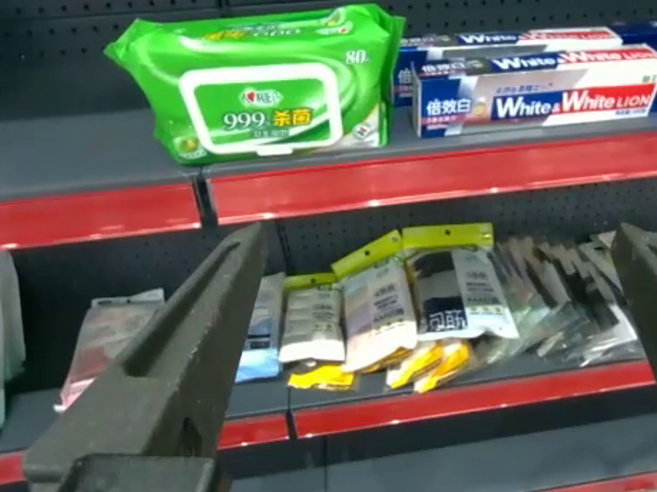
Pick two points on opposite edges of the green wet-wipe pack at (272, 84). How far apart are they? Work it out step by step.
Actual span: about 18.8 cm
Endpoints: (145, 93), (392, 76)
Span in pixels = sqrt((392 - 145)^2 + (93 - 76)^2) = 248 px
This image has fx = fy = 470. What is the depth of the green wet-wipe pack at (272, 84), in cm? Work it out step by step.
Distance from the camera = focal length * actual span / span in pixels = 470 * 18.8 / 248 = 35.6 cm
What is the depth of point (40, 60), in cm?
57.5
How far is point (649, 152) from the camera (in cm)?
43.8
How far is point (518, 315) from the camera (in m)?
0.71
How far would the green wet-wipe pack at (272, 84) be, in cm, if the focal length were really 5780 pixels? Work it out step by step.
Distance from the camera = focal length * actual span / span in pixels = 5780 * 18.8 / 248 = 438.2 cm
